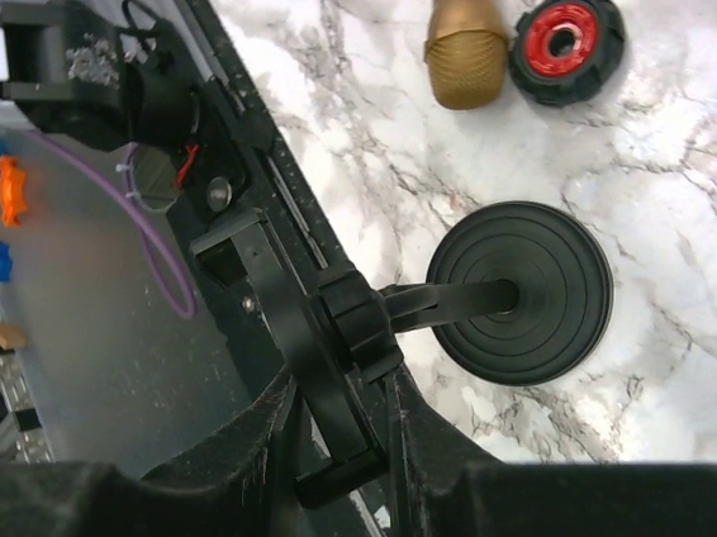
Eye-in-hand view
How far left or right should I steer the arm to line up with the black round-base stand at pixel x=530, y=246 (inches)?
Right: 4 inches.
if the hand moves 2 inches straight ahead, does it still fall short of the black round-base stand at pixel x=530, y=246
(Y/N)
Y.
